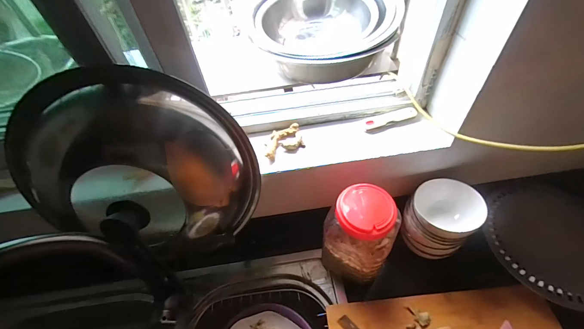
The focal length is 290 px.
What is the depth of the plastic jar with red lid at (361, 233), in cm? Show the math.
Edge pixels: (376, 185), (341, 277)
True size across the line of sight ≈ 17.9 cm
Size in pixels = √((376 - 341)² + (277 - 185)²) = 98 px
Depth = focal length · true size / size in pixels = 290 · 17.9 / 98 = 53.0 cm
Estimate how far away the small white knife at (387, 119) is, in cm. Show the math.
Edge pixels: (363, 126), (416, 110)
True size across the line of sight ≈ 10.1 cm
Size in pixels = √((416 - 363)² + (126 - 110)²) = 55 px
Depth = focal length · true size / size in pixels = 290 · 10.1 / 55 = 53.3 cm
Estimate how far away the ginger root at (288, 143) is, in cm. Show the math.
Edge pixels: (264, 155), (302, 137)
True size across the line of sight ≈ 7.5 cm
Size in pixels = √((302 - 264)² + (155 - 137)²) = 42 px
Depth = focal length · true size / size in pixels = 290 · 7.5 / 42 = 51.8 cm
